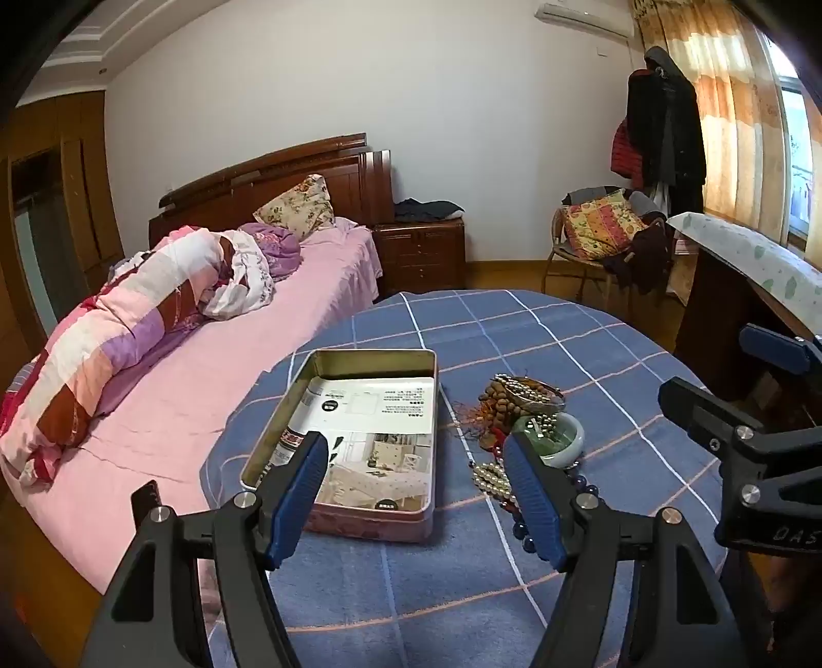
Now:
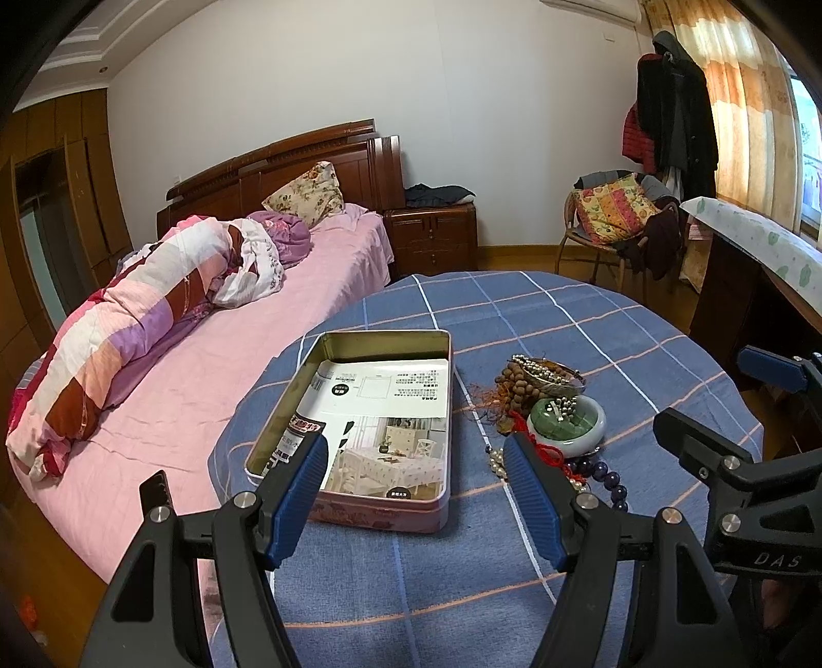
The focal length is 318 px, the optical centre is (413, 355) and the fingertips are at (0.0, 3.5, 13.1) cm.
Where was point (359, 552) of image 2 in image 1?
[349, 560]
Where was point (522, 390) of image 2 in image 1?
[504, 408]
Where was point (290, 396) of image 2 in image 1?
[282, 411]
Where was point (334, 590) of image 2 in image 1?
[326, 596]
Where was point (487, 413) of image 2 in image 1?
[470, 429]
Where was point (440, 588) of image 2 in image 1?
[426, 594]
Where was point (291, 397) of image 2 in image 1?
[283, 412]
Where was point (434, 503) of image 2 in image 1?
[420, 514]
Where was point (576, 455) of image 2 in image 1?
[558, 467]
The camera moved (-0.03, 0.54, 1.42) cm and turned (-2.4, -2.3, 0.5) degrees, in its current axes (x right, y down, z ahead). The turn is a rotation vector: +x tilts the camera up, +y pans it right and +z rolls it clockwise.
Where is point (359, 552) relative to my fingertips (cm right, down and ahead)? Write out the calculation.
Same point in image 1: (349, 560)
Lens distortion: too large to triangulate
Depth ≈ 19.0 cm
Right of the camera ≈ -3.8 cm
Down from the camera ≈ 13.9 cm
Offset = (right, down, depth) - fingertips = (-3.8, 13.9, 19.0) - (0.0, 3.5, 13.1) = (-3.8, 10.4, 5.9) cm
Would closing now pinch that exact spot? no
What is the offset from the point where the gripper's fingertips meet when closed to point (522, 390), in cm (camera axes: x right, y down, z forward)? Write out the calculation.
Same point in image 1: (504, 408)
Lens distortion: small
Without the rotation = (504, 408) rotated by (2.4, 2.3, -0.5) degrees = (518, 394)
Parallax in x = 518 - 522 = -4 px, too small to triangulate
Depth ≈ 26.1 cm
Right of the camera ≈ 9.4 cm
Down from the camera ≈ 3.0 cm
Offset = (right, down, depth) - fingertips = (9.4, 3.0, 26.1) - (0.0, 3.5, 13.1) = (9.4, -0.5, 13.0) cm
Would closing now pinch that exact spot? no
